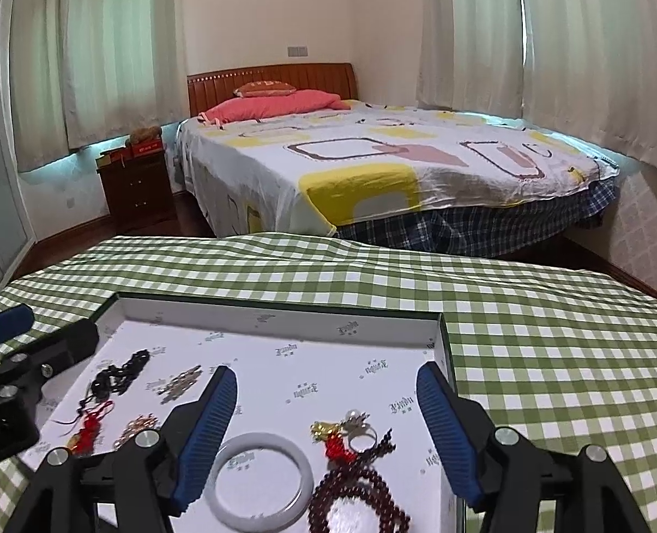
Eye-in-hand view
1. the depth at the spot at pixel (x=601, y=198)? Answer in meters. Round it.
The camera is 0.96m from the spot at pixel (x=601, y=198).
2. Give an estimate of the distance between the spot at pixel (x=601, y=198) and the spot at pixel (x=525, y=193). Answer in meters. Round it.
Around 0.61m.
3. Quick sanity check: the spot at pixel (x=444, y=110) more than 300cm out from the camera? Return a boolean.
False
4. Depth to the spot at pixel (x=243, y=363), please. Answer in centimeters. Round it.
Looks like 26cm.
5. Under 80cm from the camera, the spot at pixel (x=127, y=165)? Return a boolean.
False
